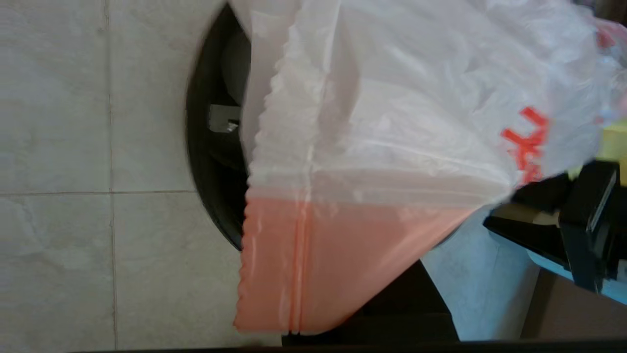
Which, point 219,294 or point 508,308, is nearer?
point 219,294

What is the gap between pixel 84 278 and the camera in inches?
17.01

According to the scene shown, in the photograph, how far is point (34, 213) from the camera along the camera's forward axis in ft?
1.289

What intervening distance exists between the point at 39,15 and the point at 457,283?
0.934m

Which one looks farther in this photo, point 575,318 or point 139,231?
point 575,318

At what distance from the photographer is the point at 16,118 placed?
0.367 metres

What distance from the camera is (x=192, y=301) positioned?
50.6 cm

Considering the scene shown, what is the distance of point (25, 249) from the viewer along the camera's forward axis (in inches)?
15.63

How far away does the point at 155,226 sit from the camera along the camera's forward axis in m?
0.458

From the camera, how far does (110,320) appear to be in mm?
457

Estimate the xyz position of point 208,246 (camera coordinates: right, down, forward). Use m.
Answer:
(-0.161, 0.102, 0.497)

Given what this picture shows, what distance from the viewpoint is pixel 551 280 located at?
102.1 centimetres

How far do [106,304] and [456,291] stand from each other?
2.556ft

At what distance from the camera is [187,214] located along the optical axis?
47.2 cm

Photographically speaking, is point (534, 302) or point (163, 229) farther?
point (534, 302)

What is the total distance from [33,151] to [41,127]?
1.20 inches

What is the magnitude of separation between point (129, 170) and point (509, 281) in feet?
3.377

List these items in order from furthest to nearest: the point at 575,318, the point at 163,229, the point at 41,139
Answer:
the point at 575,318
the point at 163,229
the point at 41,139

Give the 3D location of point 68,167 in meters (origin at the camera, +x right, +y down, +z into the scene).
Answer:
(-0.305, -0.017, 0.398)

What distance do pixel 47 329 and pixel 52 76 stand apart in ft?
1.079

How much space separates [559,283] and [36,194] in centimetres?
132.1

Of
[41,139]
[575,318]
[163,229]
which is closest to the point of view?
[41,139]

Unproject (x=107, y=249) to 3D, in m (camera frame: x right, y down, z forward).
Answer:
(-0.281, 0.094, 0.437)
